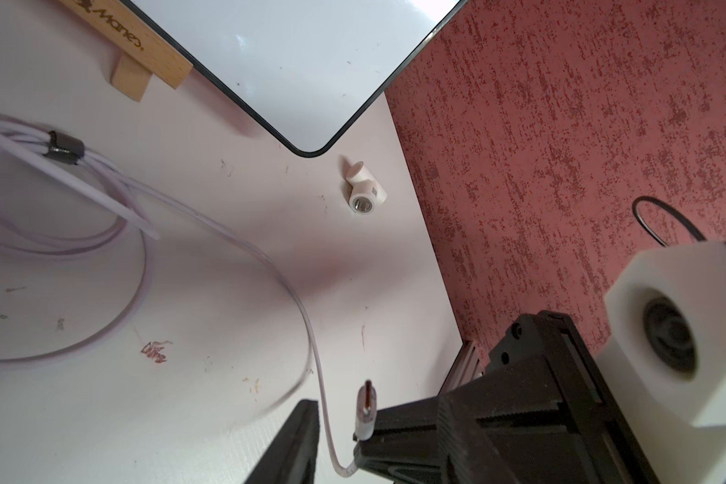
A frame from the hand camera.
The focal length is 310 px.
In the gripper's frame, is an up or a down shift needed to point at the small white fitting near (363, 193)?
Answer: Down
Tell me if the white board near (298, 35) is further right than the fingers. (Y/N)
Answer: N
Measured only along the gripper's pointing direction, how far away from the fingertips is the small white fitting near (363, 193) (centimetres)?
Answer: About 35 centimetres
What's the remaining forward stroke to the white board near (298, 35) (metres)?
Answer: About 0.22 metres
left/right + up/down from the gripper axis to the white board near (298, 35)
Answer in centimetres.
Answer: Left: 6 centimetres, up: 11 centimetres
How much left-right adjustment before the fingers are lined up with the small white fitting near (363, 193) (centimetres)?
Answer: Left: 2 centimetres
